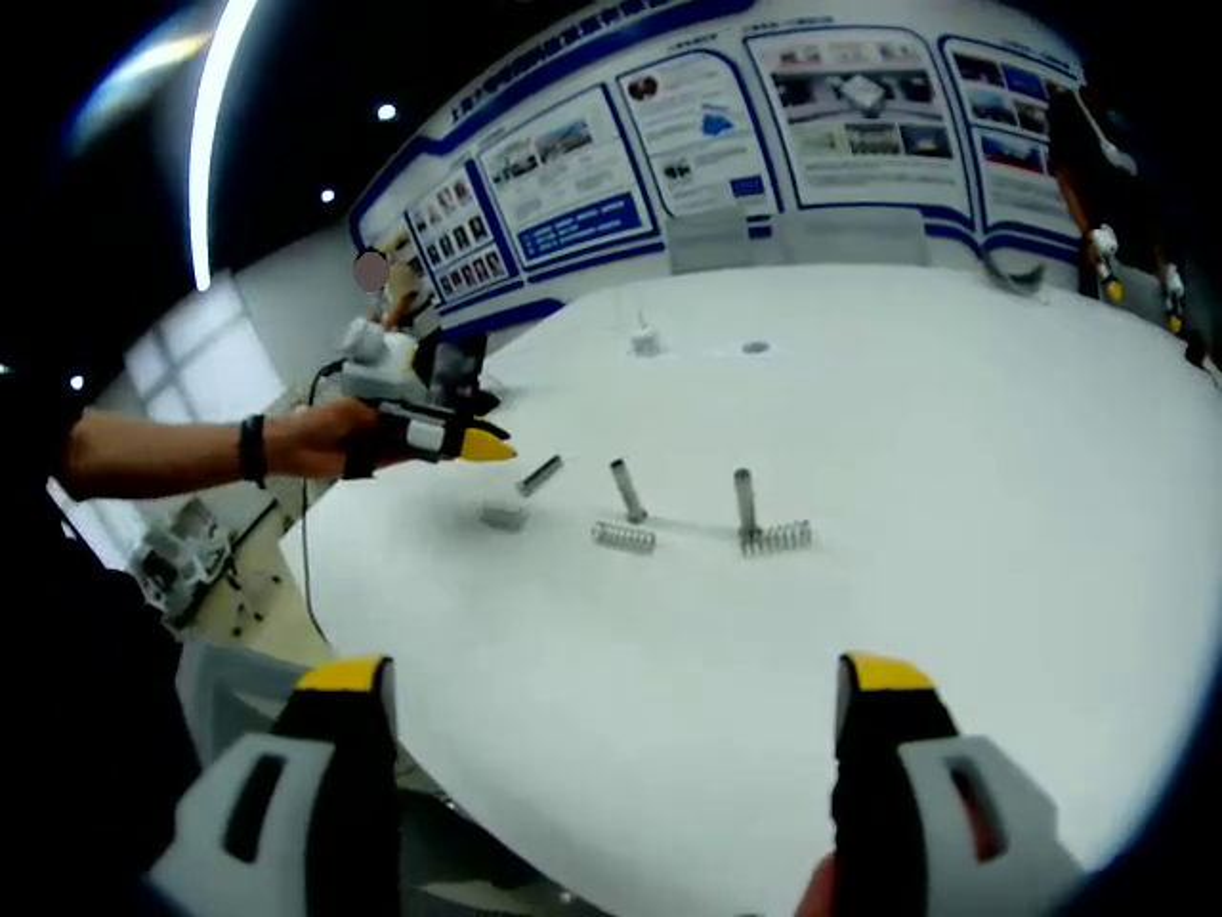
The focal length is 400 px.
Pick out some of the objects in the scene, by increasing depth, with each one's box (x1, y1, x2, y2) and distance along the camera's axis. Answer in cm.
- metal cylindrical rod: [733, 468, 760, 537]; 24.6 cm
- metal spring: [741, 520, 813, 556]; 26.1 cm
- metal spring: [592, 522, 657, 554]; 31.8 cm
- metal cylindrical rod: [611, 458, 647, 523]; 32.5 cm
- metal spring: [479, 502, 529, 531]; 38.7 cm
- metal cylindrical rod: [517, 455, 563, 497]; 40.9 cm
- small white device: [632, 329, 663, 357]; 58.6 cm
- blue white wall poster: [479, 86, 655, 266]; 205.8 cm
- blue white wall poster: [407, 168, 508, 302]; 277.3 cm

